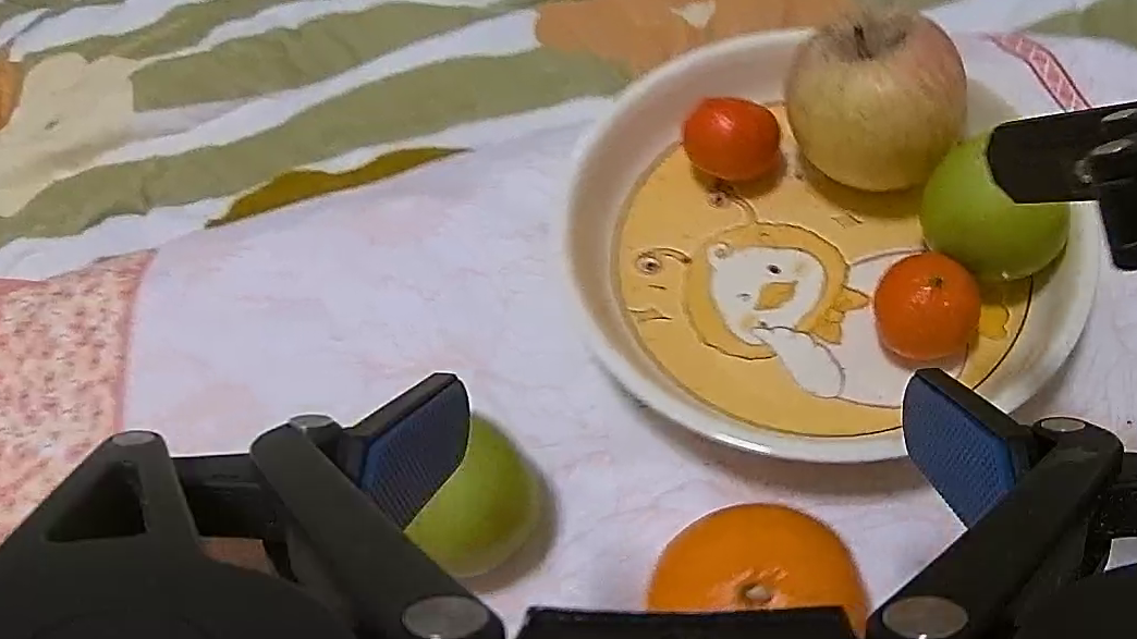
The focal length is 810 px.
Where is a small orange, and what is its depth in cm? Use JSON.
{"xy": [927, 297], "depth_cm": 25.5}
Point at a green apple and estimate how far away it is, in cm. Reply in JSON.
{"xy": [969, 218], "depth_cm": 26.3}
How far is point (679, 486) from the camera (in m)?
0.254
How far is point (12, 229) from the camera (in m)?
0.612
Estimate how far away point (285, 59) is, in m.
0.708
